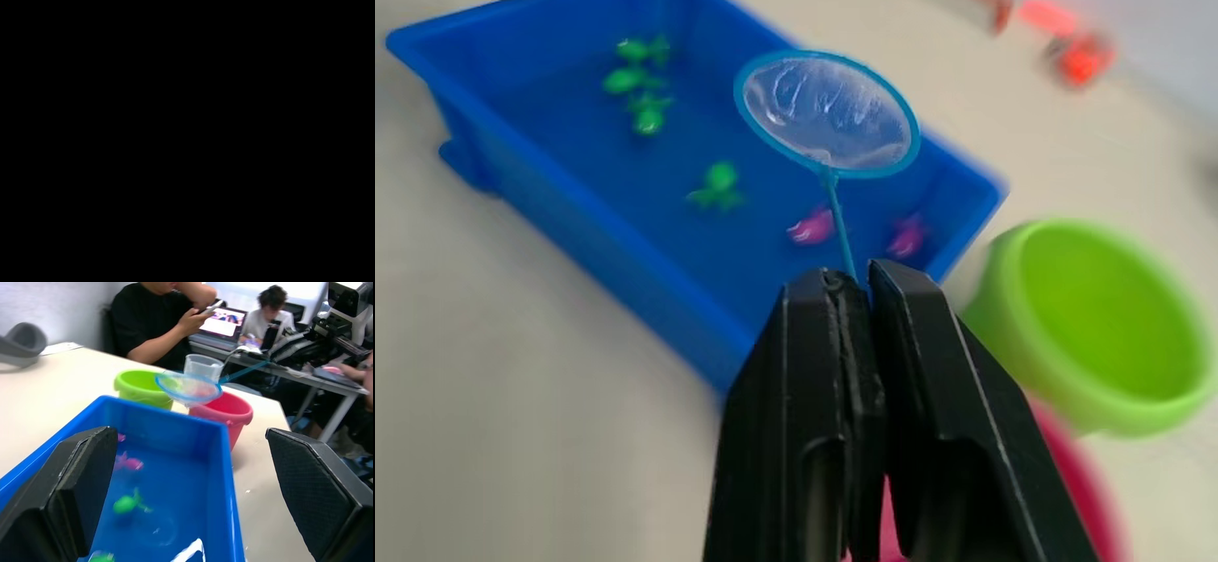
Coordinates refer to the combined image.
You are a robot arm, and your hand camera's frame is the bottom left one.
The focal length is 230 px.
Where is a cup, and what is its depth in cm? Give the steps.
Position in the image: (202, 366)
Opposite edges: (185, 361), (221, 372)
Span in the image = √((221 - 185)² + (372 - 361)²) = 38 px
True span ≈ 9.0 cm
Distance from the camera = focal length · true span / span in the image = 230 · 9.0 / 38 = 54.5 cm
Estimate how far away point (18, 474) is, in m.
0.19
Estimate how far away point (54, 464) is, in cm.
6.1
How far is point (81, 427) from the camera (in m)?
0.28
